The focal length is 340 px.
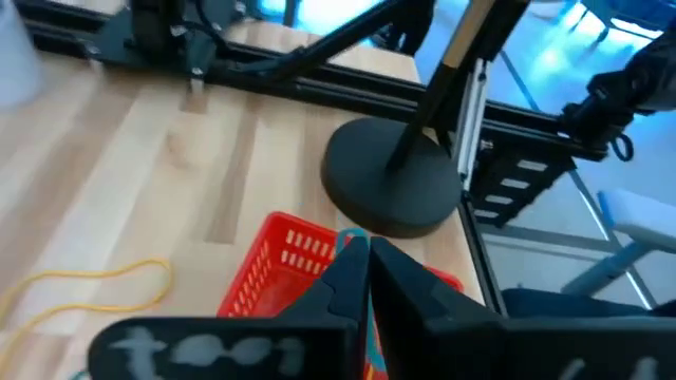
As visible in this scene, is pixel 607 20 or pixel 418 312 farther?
pixel 607 20

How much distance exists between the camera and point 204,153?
0.348 m

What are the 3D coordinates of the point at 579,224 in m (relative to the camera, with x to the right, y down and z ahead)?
(1.232, 0.158, 1.747)

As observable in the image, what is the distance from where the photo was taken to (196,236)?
28.8cm

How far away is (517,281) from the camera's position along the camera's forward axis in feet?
4.591

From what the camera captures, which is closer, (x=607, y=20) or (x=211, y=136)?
(x=211, y=136)

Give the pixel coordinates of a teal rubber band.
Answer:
(350, 235)

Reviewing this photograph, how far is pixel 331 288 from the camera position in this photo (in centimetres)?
7.1

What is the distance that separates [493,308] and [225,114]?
347 millimetres

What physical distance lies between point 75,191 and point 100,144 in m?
0.059

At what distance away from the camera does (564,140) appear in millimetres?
505

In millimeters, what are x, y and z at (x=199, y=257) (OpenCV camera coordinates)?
(-115, 52, 277)

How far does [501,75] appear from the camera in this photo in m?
2.649

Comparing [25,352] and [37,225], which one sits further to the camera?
[37,225]

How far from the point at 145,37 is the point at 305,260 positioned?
306 mm

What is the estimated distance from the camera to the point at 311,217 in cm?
33.0

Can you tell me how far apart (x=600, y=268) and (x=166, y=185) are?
0.902 meters

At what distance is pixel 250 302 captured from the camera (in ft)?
0.797
